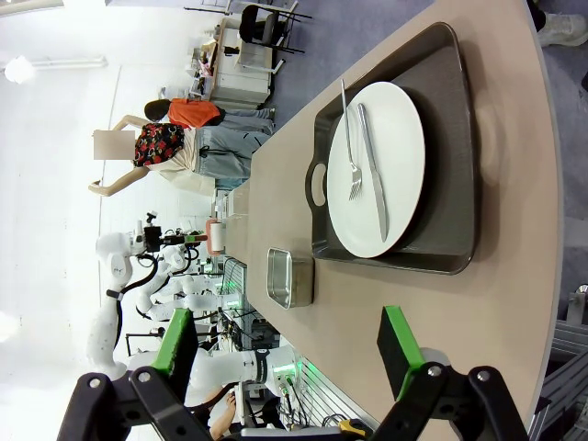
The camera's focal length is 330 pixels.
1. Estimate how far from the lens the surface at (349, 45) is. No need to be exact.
236cm
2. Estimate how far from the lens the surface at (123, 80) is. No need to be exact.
457cm
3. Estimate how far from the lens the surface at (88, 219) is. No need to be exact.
438cm
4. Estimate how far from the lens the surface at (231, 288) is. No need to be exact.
267cm
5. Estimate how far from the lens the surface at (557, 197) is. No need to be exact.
22cm
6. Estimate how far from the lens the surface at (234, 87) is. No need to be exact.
409cm
